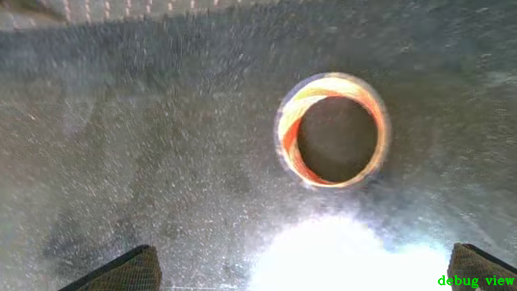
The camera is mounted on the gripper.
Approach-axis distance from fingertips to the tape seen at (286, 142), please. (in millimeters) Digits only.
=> 158
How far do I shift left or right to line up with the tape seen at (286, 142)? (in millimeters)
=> left by 18
